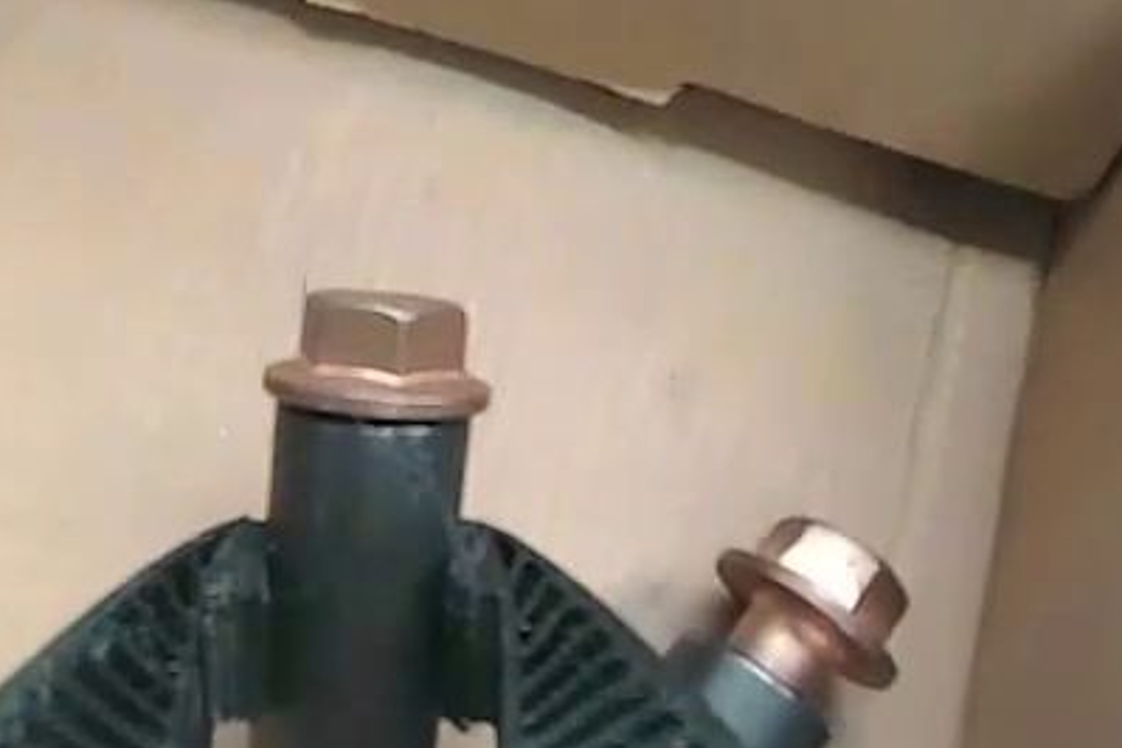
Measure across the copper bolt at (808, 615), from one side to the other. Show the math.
True span ≈ 1.6 cm
Opposite edges: (768, 674), (860, 542)
Span in the image = √((860 − 768)² + (674 − 542)²) = 161 px
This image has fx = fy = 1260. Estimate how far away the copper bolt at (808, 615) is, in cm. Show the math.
Depth = focal length × true span ÷ span in the image = 1260 × 1.6 ÷ 161 = 12.5 cm
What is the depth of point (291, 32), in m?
0.17
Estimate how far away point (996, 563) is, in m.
0.14
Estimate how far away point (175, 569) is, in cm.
11.2
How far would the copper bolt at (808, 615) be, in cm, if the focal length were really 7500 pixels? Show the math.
Depth = focal length × true span ÷ span in the image = 7500 × 1.6 ÷ 161 = 74.5 cm
